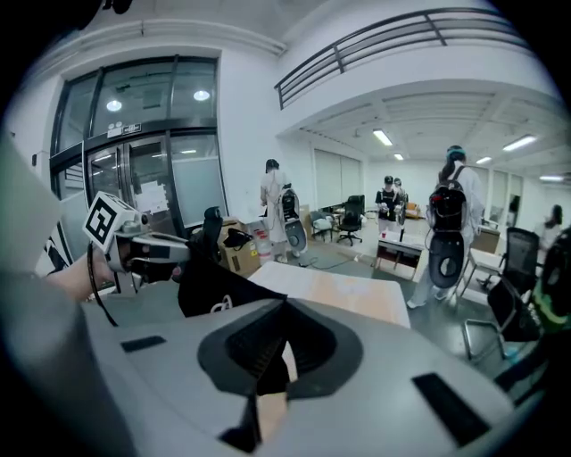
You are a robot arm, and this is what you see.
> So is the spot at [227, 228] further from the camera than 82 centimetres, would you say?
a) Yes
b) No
a)
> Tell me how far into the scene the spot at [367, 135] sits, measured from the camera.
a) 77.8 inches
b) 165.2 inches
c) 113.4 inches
c)
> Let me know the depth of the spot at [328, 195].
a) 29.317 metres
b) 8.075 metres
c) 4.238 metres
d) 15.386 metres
c)
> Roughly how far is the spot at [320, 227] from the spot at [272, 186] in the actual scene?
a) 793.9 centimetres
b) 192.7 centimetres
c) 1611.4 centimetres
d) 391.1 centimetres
b)
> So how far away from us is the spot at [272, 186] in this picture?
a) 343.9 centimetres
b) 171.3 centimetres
b)
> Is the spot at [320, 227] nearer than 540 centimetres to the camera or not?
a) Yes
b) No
a)
